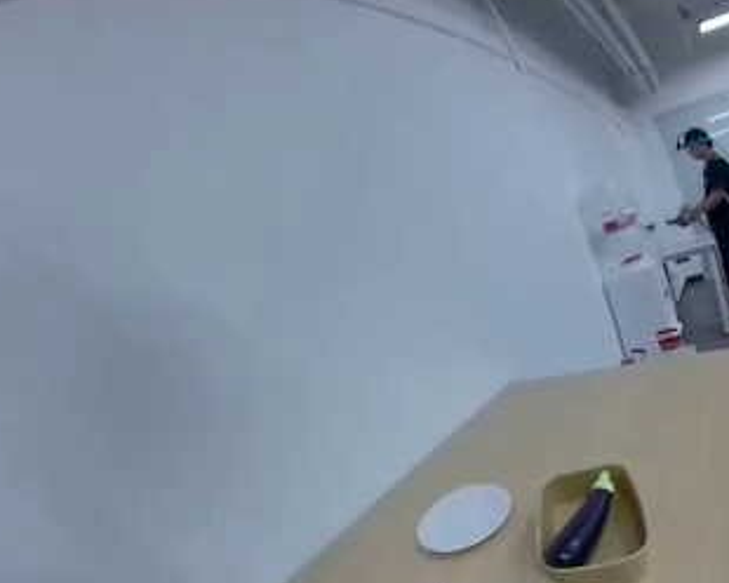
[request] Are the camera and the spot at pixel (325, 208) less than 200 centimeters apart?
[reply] Yes.
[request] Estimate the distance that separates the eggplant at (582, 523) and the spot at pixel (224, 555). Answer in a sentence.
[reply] The real-world distance between the eggplant at (582, 523) and the spot at pixel (224, 555) is approximately 54.7 centimeters.
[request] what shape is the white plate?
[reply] round
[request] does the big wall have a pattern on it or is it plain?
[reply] it's plain
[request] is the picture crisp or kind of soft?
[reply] soft and a bit blurry
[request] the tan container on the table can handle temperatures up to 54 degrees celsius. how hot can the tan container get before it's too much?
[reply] it can handle up to 54 degrees celsius.
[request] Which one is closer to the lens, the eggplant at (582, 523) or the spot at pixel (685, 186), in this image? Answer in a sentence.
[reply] In this photo, of the eggplant at (582, 523) and the spot at pixel (685, 186), the one closer to the camera is the eggplant at (582, 523).
